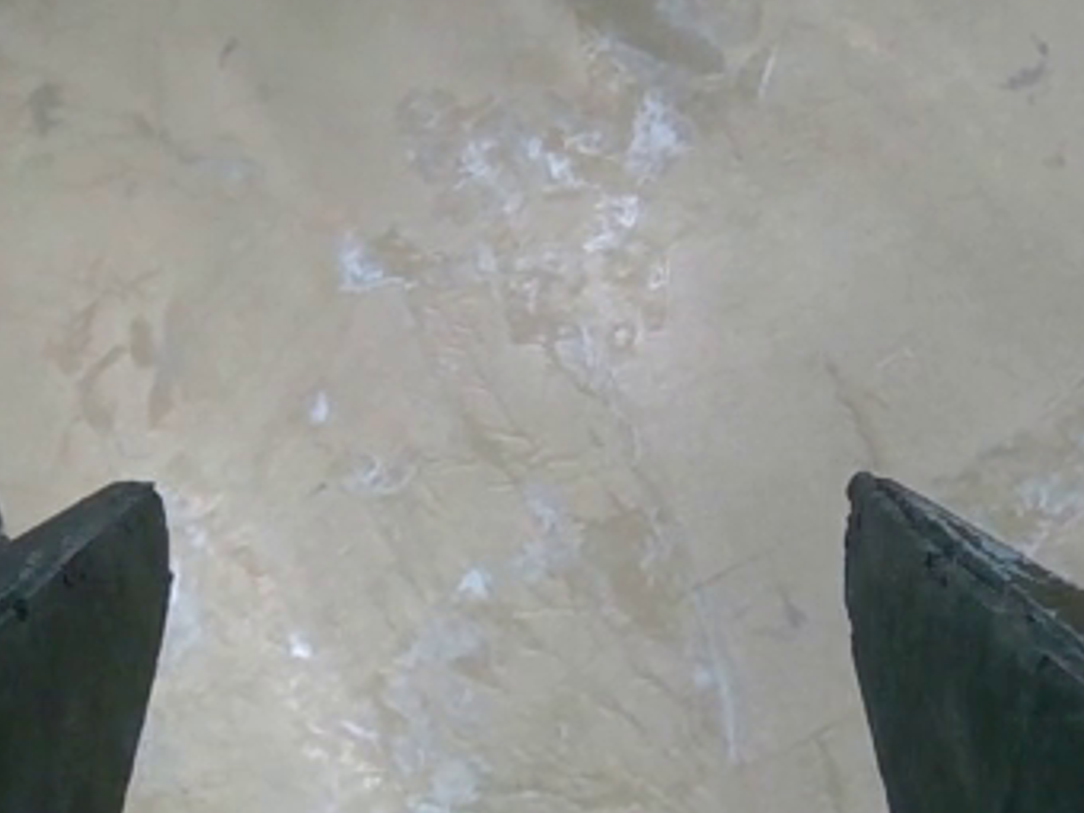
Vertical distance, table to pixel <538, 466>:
0 cm
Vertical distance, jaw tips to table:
22 cm
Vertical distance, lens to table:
35 cm
